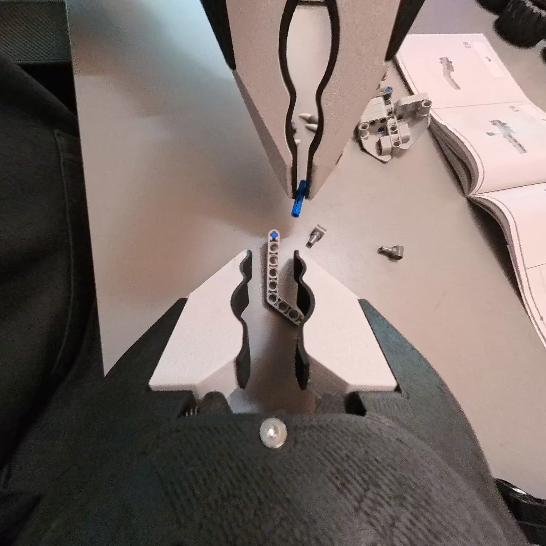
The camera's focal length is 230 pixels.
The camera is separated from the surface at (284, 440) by 4.9 centimetres.
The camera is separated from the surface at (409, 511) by 4.0 centimetres.
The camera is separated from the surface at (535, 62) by 26.0 centimetres.
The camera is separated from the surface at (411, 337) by 15.4 centimetres.
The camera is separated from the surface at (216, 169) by 17.5 centimetres.
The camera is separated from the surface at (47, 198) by 14.2 centimetres.
